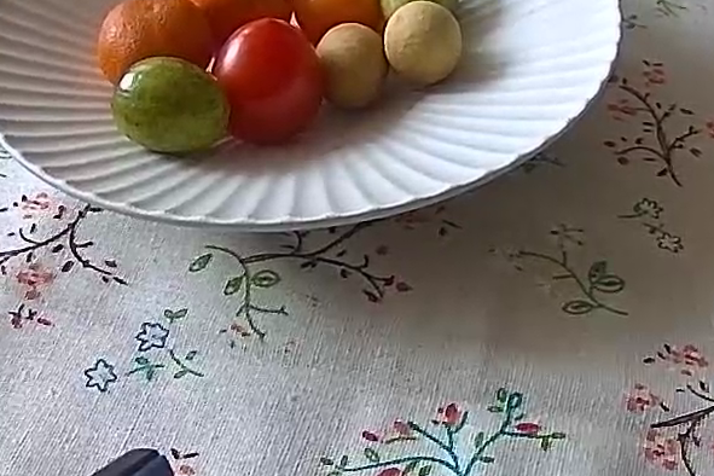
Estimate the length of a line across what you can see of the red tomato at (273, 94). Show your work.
Real size ≈ 3.7 cm
Edges: (254, 21), (286, 142)
Apparent size = sqrt((286 - 254)^2 + (142 - 21)^2) = 125 px
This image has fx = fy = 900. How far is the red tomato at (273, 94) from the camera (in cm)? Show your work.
Depth = focal length * real size / apparent size = 900 * 3.7 / 125 = 26.6 cm
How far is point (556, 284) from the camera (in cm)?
24.8
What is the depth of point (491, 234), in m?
0.26
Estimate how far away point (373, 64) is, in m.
0.27
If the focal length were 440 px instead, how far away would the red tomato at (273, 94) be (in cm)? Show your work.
Depth = focal length * real size / apparent size = 440 * 3.7 / 125 = 13.0 cm
